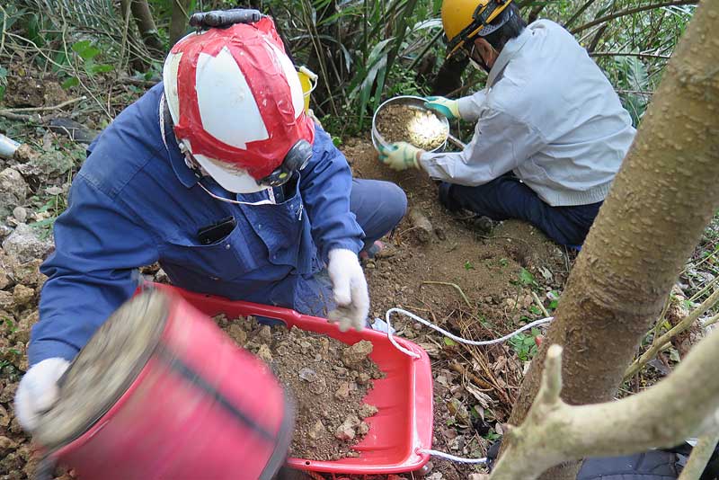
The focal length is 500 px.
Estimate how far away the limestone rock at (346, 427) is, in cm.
161.9
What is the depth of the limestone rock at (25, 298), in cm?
176.2
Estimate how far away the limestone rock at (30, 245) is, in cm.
197.5
